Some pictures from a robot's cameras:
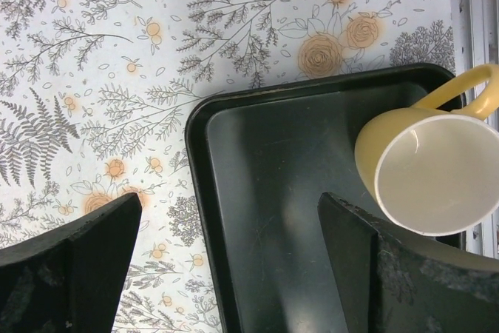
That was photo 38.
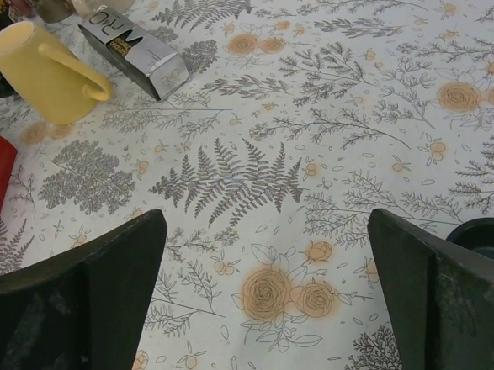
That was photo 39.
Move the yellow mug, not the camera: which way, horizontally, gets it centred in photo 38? Left.
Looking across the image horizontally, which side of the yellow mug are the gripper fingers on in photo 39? Right.
